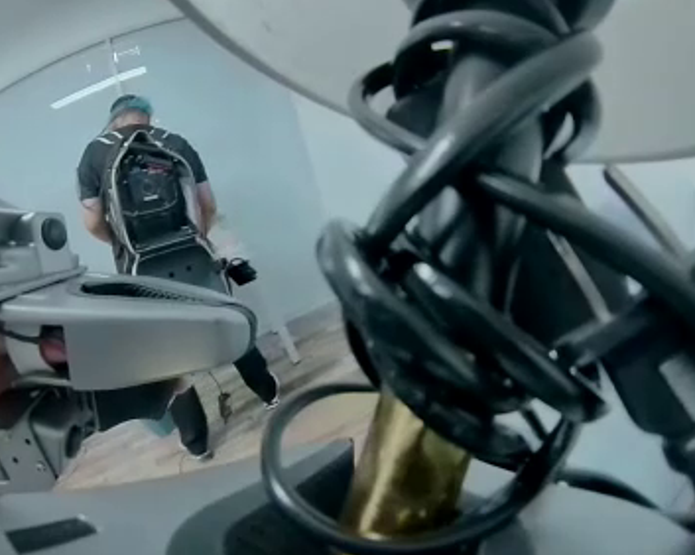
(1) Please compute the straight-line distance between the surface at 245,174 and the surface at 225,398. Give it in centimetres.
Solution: 140.6
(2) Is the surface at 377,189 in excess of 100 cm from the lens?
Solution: Yes.
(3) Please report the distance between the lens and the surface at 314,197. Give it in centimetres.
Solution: 209.0
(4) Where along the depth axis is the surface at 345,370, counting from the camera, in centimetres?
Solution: 158.3
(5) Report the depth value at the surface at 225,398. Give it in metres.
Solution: 1.606
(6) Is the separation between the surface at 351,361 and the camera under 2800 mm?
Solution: Yes.
